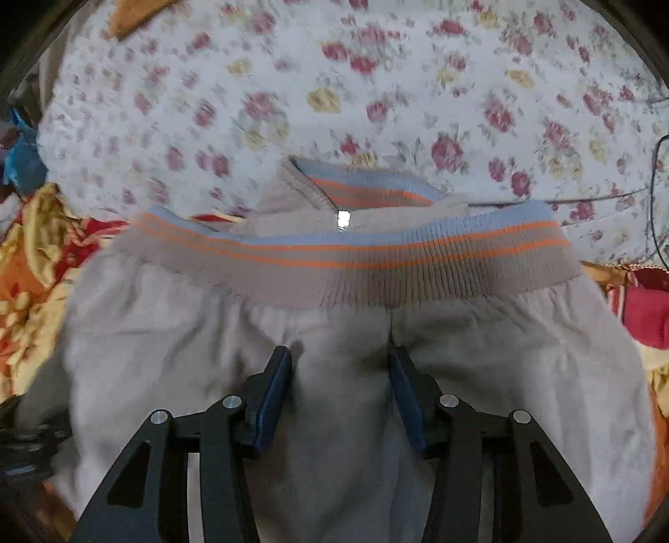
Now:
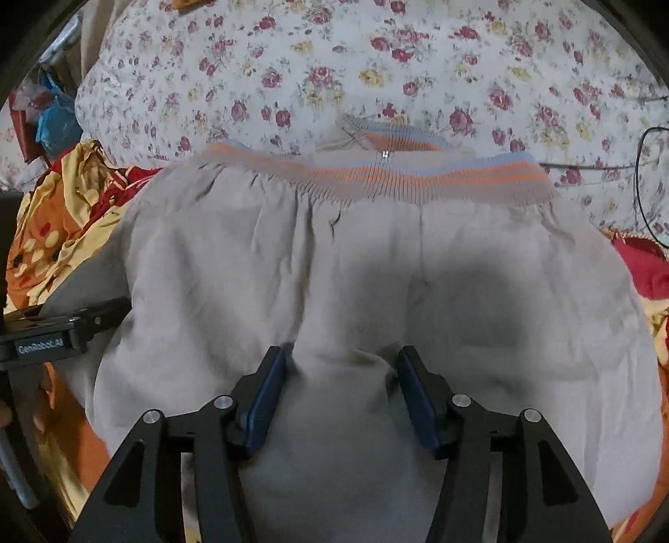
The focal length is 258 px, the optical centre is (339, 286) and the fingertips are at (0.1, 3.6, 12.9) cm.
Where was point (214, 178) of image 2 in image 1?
[134, 284]
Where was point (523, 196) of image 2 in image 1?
[531, 278]
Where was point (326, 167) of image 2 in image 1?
[267, 243]
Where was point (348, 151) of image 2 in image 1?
[296, 213]
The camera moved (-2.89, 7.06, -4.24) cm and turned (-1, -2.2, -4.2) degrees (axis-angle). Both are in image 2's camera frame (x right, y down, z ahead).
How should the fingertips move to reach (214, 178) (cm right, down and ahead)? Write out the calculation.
In image 1: (134, 284)
Lens distortion: too large to triangulate
Depth ≈ 18.3 cm
Right of the camera ≈ -10.4 cm
Down from the camera ≈ -8.9 cm
From the fingertips = (right, down, depth) - fingertips = (-10.4, -8.9, 18.3) - (0.1, 3.6, 12.9) = (-10.5, -12.5, 5.4) cm
Between the fingers? no
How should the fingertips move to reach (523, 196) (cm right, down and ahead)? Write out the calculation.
In image 1: (531, 278)
Lens distortion: too large to triangulate
Depth ≈ 15.0 cm
Right of the camera ≈ 14.0 cm
Down from the camera ≈ -6.8 cm
From the fingertips = (right, down, depth) - fingertips = (14.0, -6.8, 15.0) - (0.1, 3.6, 12.9) = (13.9, -10.4, 2.1) cm
Between the fingers? no
